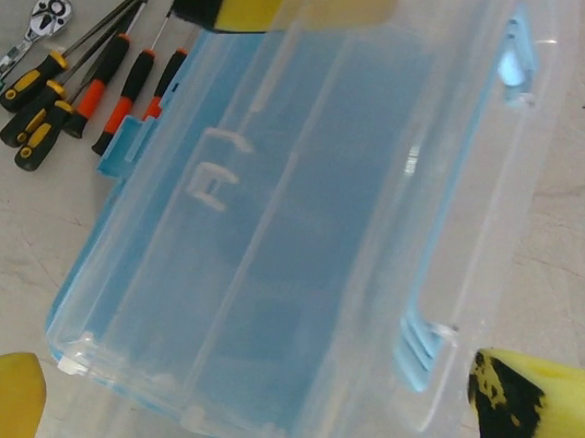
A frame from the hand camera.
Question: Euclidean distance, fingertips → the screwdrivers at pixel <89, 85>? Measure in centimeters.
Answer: Close to 32.1 cm.

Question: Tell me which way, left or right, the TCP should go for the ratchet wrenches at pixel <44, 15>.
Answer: The answer is left.

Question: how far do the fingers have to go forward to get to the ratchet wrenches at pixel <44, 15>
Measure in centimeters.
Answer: 31.7 cm ahead.

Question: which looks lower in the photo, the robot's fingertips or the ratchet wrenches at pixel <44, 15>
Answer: The robot's fingertips are lower in the photo.

